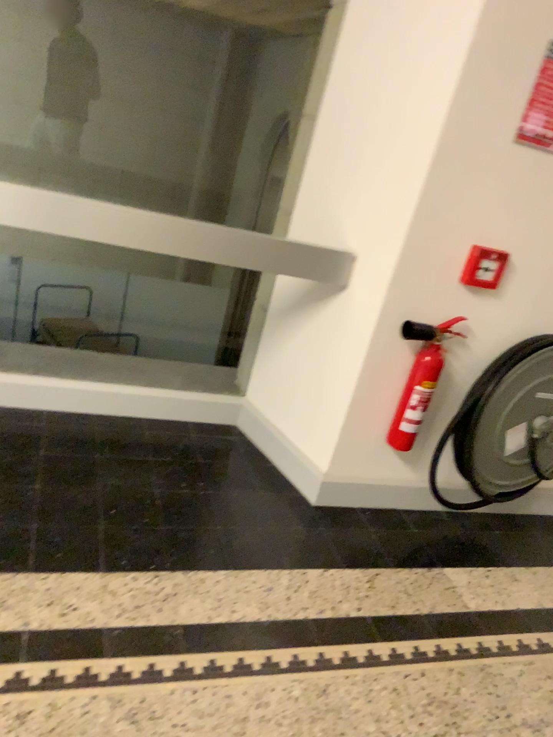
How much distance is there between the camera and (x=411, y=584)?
2109 mm

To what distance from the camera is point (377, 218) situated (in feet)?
6.95

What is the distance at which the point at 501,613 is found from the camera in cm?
209

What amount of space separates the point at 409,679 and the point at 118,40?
2219mm

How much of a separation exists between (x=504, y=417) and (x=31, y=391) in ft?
6.09

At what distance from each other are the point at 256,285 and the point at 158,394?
2.11ft

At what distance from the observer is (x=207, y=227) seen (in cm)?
201

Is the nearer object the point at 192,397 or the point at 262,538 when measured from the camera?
the point at 262,538

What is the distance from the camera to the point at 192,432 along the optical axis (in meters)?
2.65

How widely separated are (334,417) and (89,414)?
1.03m

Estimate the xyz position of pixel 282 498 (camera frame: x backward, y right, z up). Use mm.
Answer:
(-2396, 18, -516)

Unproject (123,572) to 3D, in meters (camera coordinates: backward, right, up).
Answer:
(-1.82, -0.46, -0.61)

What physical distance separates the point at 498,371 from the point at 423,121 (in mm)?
884

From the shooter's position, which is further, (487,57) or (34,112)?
(34,112)

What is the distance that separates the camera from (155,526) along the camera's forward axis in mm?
2037

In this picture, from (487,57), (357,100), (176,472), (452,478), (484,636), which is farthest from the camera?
(452,478)

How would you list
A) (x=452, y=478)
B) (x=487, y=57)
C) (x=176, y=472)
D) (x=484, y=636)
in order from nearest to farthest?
1. (x=487, y=57)
2. (x=484, y=636)
3. (x=176, y=472)
4. (x=452, y=478)

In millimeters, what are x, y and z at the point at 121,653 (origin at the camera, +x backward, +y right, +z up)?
(-1578, -405, -742)

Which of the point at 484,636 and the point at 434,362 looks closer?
the point at 484,636

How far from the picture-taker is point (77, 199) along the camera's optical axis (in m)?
1.87

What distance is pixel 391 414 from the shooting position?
2.33 metres

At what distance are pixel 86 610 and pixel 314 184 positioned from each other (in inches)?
65.7

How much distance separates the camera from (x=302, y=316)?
2.45 meters
